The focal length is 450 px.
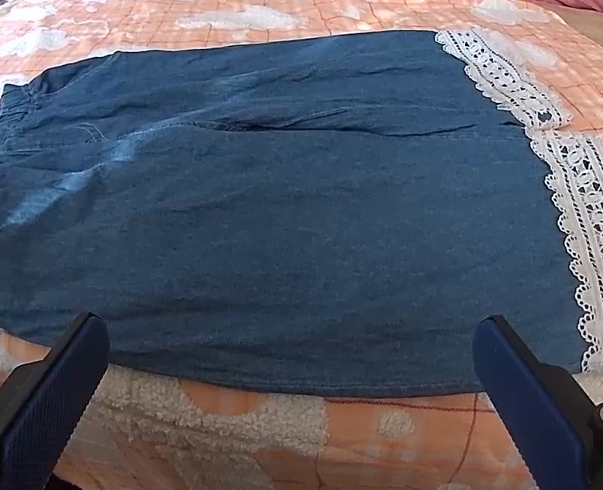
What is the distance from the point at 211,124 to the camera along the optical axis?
0.319 m

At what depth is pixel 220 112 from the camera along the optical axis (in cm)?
32.6

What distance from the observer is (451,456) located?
203 mm

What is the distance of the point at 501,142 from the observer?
0.306 meters

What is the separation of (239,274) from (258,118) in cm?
14.0

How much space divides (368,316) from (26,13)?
0.840 metres

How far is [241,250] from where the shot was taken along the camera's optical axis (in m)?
0.246

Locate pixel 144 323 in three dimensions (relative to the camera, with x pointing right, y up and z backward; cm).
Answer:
(-8.0, -4.2, -21.9)

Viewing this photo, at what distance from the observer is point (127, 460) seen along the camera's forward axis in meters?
0.260

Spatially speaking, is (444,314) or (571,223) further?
(571,223)

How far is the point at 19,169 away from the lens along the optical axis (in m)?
0.289

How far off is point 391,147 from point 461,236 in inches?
3.51

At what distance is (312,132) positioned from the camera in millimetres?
315

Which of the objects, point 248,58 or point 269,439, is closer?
point 269,439

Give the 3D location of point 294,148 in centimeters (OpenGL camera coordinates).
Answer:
(-0.5, 6.6, -30.3)

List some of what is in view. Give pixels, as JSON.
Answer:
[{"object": "lace hem", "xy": [601, 241]}]

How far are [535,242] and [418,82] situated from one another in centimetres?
20.2

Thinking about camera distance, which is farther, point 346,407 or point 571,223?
point 571,223
